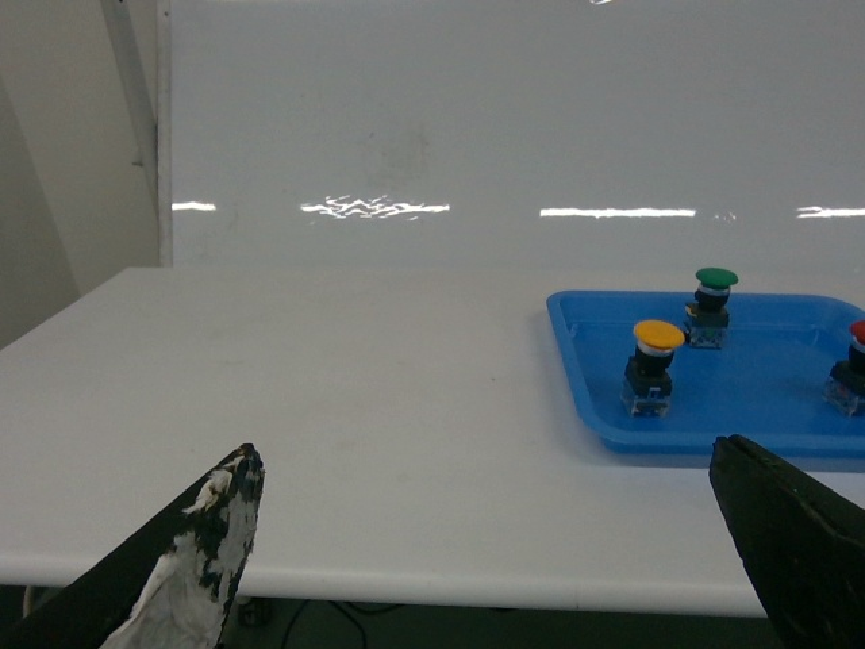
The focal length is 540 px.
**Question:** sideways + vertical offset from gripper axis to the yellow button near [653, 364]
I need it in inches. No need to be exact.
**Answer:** Go 6in right and 7in down.

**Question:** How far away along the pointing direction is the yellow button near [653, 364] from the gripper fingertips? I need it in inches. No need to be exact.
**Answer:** Estimated 11in.

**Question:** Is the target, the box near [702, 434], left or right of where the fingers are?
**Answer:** Confirmed: right.

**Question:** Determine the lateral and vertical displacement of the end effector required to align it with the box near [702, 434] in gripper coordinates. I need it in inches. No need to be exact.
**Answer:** Move the gripper 7in right and 8in down.

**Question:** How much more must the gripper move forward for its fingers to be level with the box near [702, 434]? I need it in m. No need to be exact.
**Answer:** About 0.23m, forward only.

